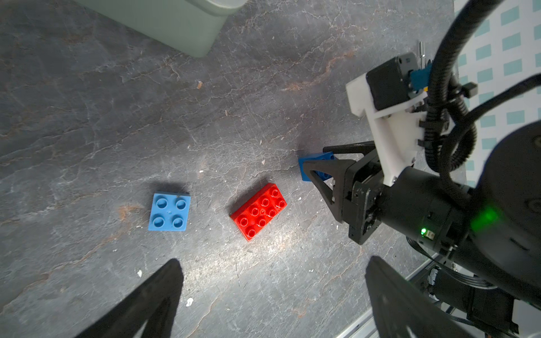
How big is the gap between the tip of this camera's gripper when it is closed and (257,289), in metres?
0.178

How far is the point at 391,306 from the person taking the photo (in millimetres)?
76

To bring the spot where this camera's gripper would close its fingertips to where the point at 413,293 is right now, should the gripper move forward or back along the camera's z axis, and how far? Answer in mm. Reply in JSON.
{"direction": "back", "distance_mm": 27}

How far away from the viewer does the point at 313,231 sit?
0.934ft

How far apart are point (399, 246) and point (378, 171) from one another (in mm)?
306

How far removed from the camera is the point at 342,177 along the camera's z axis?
0.186 m

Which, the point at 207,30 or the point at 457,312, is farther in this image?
the point at 457,312

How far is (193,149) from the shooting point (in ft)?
0.681

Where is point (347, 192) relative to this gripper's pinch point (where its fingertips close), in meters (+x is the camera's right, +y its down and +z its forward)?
(0.074, -0.024, 0.088)

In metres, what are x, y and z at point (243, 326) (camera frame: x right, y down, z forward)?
(-0.035, 0.187, 0.232)

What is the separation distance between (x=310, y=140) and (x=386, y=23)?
307 mm

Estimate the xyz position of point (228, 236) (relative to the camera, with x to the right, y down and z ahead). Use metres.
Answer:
(-0.052, 0.081, 0.225)

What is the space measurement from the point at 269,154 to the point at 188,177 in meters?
0.102

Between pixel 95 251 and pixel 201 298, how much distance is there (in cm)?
11.2

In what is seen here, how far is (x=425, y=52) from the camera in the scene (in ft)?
1.501

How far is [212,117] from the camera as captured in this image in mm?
217

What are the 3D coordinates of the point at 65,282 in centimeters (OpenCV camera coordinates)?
(-17.4, 9.4, 15.9)

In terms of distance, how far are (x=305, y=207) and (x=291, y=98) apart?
0.491 ft

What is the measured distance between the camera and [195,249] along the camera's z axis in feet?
0.682

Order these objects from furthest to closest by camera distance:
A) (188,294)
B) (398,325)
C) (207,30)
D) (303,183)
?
(303,183), (188,294), (207,30), (398,325)

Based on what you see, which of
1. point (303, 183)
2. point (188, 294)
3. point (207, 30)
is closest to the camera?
point (207, 30)

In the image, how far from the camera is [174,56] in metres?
0.199

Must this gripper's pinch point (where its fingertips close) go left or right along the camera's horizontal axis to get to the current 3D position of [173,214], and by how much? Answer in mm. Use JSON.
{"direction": "left", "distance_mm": 95}

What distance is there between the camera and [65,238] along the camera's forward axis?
15.9cm

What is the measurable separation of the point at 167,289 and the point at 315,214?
233 millimetres

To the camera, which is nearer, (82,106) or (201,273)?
(82,106)

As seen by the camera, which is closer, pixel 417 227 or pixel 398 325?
pixel 398 325
